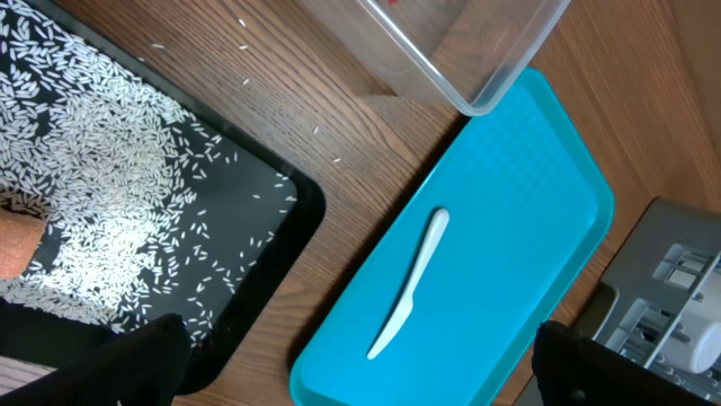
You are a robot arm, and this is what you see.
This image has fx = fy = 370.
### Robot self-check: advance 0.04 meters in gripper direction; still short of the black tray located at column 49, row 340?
yes

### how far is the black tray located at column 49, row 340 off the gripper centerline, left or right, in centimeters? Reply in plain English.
The sideways correction needed to align the end effector with the black tray located at column 49, row 340 is 20.2 centimeters left.

